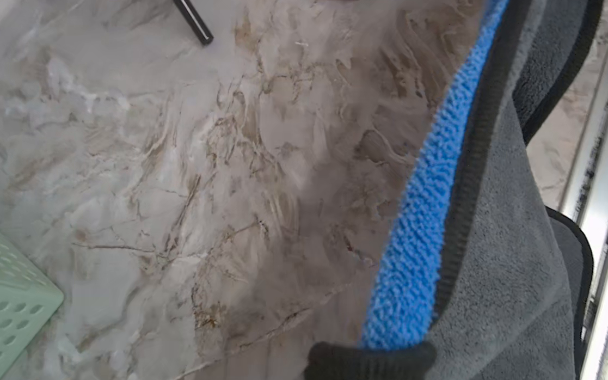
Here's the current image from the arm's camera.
Looking at this photo, what's the depth of the spot at 86,259? A rough figure will do.

385 millimetres

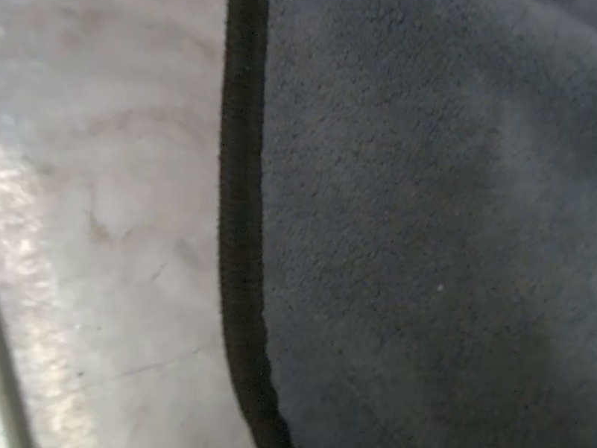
Looking at this photo, what's the depth of the spot at 28,405? A rough figure will do.

104 millimetres

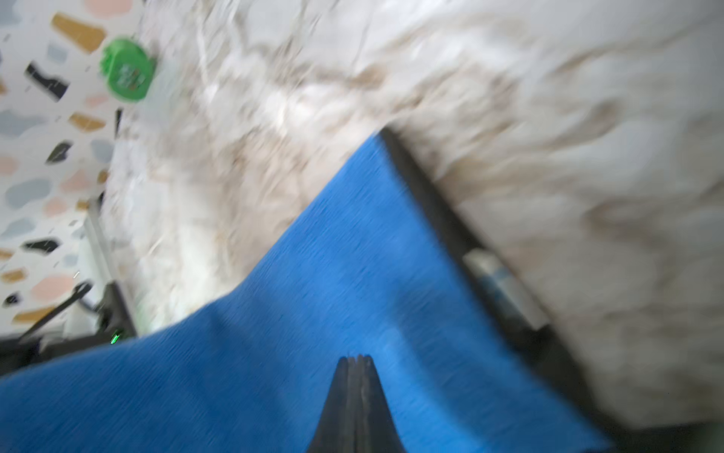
Looking at this photo, what's the depth of the spot at 597,385? A rough figure will do.

86 millimetres

